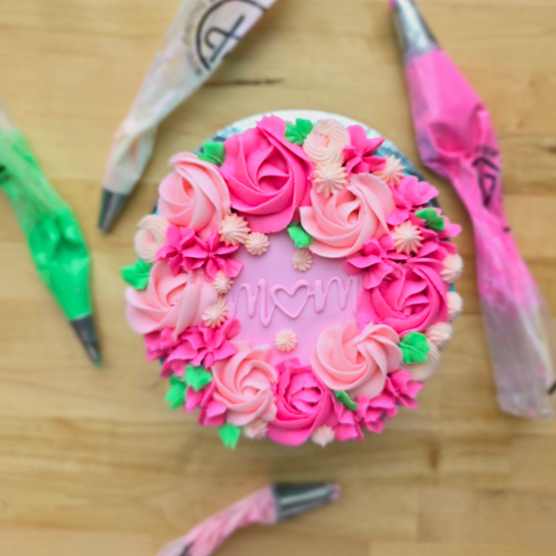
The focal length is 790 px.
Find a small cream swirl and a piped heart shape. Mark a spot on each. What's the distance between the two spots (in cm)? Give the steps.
Small cream swirl: at (151, 236), depth ≈ 43.6 cm
Piped heart shape: at (291, 298), depth ≈ 44.0 cm
Offset in the image plane ≈ 8.4 cm
Depth offset = 44.0 - 43.6 = 0.4 cm
Straight-line distance = sqrt(offset in the image plane^2 + depth offset^2) = sqrt(8.4^2 + 0.4^2) = 8.4 cm
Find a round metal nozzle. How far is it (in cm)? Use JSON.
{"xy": [302, 497], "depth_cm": 53.8}
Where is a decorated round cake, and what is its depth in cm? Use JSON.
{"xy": [295, 280], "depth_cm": 43.9}
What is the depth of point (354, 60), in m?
0.524
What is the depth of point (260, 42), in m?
0.525
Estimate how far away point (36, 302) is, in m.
0.539
